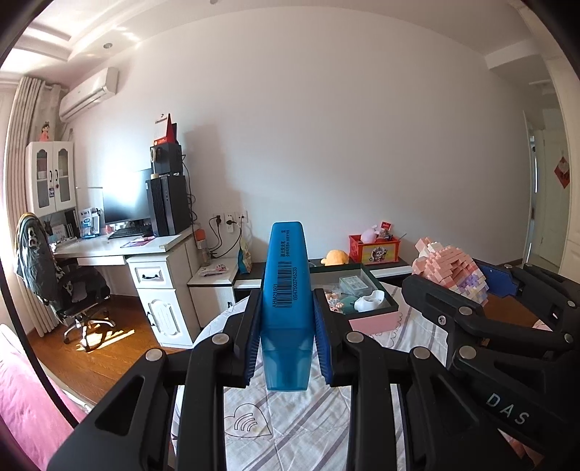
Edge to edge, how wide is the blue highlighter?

2.4cm

